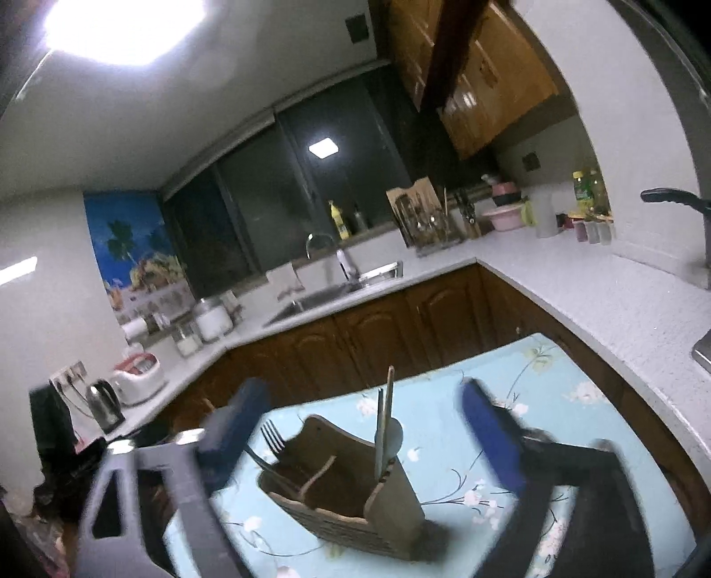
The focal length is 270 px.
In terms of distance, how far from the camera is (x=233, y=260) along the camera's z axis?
81.29 inches

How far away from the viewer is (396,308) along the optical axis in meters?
1.243

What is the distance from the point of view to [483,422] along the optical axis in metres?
0.091

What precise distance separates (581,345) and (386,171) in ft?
5.445

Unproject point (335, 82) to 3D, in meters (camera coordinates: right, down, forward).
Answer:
(-0.190, -1.630, 1.516)

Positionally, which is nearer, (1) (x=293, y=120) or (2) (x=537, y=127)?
(2) (x=537, y=127)

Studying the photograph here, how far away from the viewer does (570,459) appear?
0.060m

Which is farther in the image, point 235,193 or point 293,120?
point 235,193

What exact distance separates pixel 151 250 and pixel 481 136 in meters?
2.444

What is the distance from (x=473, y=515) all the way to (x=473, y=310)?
3.479ft

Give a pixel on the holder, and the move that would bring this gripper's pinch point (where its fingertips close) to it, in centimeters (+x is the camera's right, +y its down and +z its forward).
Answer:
(338, 498), offset (-2.5, 16.3, 10.2)

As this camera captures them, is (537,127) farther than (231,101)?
No

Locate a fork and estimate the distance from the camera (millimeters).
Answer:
[272,438], 288 millimeters

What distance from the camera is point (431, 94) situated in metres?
1.167

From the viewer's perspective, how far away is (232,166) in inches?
73.15

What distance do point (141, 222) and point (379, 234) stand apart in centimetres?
198.7

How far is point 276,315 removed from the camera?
165.2cm

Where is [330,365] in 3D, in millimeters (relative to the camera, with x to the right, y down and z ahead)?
(-159, 312, 1386)

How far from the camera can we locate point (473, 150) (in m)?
1.217
